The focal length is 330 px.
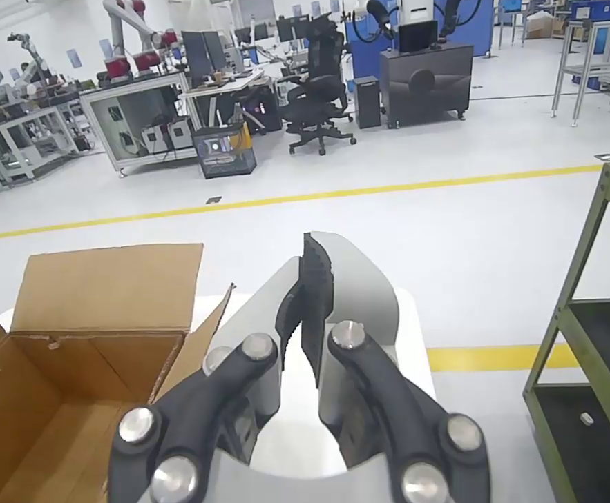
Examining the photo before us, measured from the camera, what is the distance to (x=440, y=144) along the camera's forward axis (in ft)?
9.488

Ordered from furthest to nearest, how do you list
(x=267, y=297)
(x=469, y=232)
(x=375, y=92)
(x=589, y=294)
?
1. (x=375, y=92)
2. (x=469, y=232)
3. (x=589, y=294)
4. (x=267, y=297)

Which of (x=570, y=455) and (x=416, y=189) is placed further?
(x=416, y=189)

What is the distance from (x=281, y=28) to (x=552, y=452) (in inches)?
213.82

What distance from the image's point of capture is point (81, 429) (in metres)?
0.491

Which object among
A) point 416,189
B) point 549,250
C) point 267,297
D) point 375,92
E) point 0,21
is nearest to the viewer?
point 267,297

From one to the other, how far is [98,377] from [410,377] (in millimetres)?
459

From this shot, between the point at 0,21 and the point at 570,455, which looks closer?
the point at 570,455

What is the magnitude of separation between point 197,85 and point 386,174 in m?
2.015

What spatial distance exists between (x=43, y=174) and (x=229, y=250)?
12.657 feet

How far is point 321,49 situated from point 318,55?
6.3 centimetres

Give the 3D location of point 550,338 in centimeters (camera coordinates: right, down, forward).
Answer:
(60.1, 21.5, 77.8)

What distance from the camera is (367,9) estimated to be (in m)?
2.982

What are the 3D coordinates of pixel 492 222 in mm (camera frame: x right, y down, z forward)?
(1039, -157, 1816)

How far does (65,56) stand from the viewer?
221.13 inches

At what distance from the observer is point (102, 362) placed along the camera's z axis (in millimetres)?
457

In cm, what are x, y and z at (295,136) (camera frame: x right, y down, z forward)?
(-13.4, -128.8, 377.2)

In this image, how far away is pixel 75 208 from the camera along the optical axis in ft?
9.968

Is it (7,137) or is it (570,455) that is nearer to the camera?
(570,455)

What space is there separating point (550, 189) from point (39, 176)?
5.452 m

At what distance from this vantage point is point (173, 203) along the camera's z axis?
2.755m

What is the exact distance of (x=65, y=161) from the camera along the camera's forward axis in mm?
4636

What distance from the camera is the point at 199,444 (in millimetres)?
65
